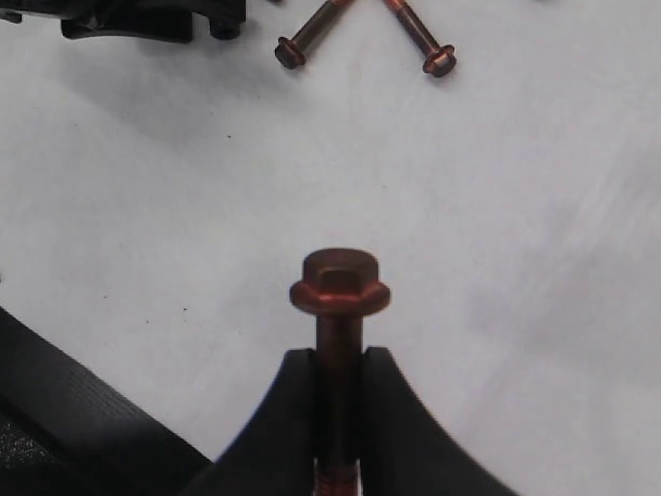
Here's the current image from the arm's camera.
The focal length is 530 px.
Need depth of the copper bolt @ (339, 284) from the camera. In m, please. It's about 0.100 meters away.
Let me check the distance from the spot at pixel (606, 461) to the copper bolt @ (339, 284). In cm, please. About 26.4 centimeters apart.
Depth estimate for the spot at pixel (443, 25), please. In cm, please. It's about 30.9 centimeters away.
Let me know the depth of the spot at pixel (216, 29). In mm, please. It's roughly 313 millimeters from the lens.
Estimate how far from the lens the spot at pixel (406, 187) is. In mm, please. Close to 308 millimeters.
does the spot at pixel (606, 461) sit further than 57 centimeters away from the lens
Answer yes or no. no
